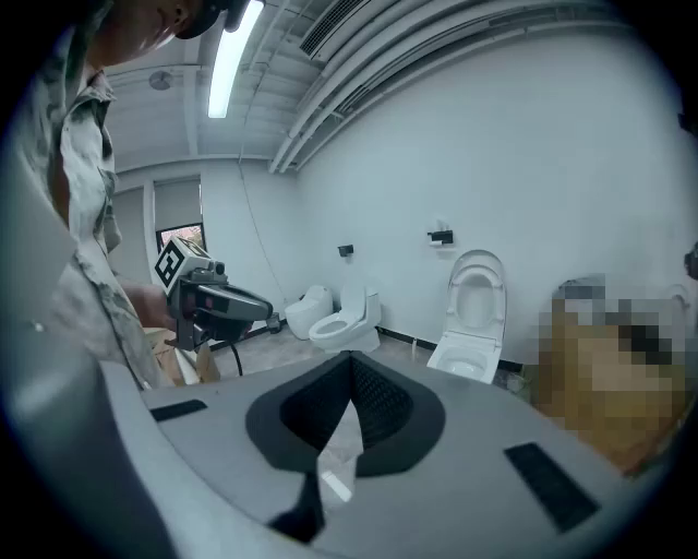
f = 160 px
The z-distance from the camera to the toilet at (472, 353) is 2.7 feet.
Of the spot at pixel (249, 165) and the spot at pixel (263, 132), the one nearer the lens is the spot at pixel (263, 132).
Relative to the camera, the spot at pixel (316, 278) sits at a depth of 9.3 feet.
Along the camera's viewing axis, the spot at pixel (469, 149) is 2.9 feet out.
